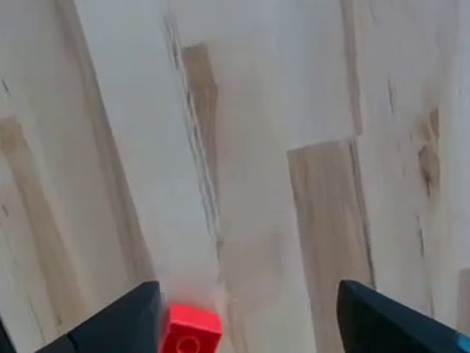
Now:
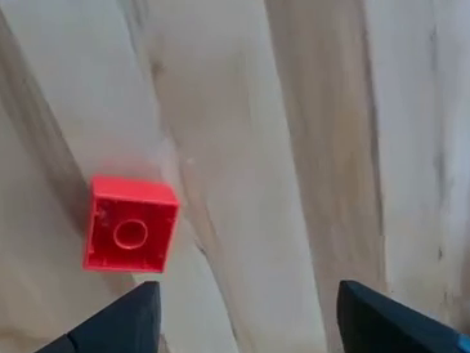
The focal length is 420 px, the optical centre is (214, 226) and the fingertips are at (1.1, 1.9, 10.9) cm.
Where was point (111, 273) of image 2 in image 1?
out of view
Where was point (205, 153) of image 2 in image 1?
[246, 295]
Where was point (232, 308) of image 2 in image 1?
out of view
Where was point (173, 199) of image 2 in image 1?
[219, 328]
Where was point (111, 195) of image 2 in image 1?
[180, 321]
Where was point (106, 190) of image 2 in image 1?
[177, 317]
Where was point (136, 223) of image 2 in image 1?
[192, 340]
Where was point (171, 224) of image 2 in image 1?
[216, 344]
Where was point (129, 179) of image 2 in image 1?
[193, 310]
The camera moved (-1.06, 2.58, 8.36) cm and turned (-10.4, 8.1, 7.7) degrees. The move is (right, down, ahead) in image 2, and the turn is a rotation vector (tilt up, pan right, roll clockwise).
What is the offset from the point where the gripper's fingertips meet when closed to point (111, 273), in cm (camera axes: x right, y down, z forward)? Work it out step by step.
In image 1: out of view, so can't triangulate
Estimated depth: about 19.0 cm
Right of the camera = (x - centre x) * depth / focal length = (111 - 214) * 19.0 / 420 = -4.7 cm
Down from the camera = (y - centre y) * depth / focal length = (273 - 226) * 19.0 / 420 = 2.1 cm
Offset = (right, down, depth) - fingertips = (-4.7, 2.1, 19.0) - (1.1, 1.9, 10.9) = (-5.8, 0.2, 8.1) cm
Between the fingers? no
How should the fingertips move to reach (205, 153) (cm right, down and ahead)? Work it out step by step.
In image 1: (246, 295)
Lens distortion: small
Corrected for the turn = (246, 295) rotated by (10.4, -8.1, -7.7) degrees = (190, 217)
Shift in y = 217 - 153 = 64 px
Pixels from centre = 217 - 226 = -9 px
Depth = (focal length * move down - pixels from centre * move ahead) / shift = (420 * 2.58 - (-9) * 8.36) / 64 = (1083.6 - (-75.24)) / 64 = 1158.84 / 64 = 18.1 cm
Right of the camera = (x - centre x) * depth / focal length = (205 - 214) * 18.1 / 420 = -0.4 cm
Down from the camera = (y - centre y) * depth / focal length = (153 - 226) * 18.1 / 420 = -3.1 cm
Offset = (right, down, depth) - fingertips = (-0.4, -3.1, 18.1) - (1.1, 1.9, 10.9) = (-1.5, -5.0, 7.2) cm
Between the fingers? no
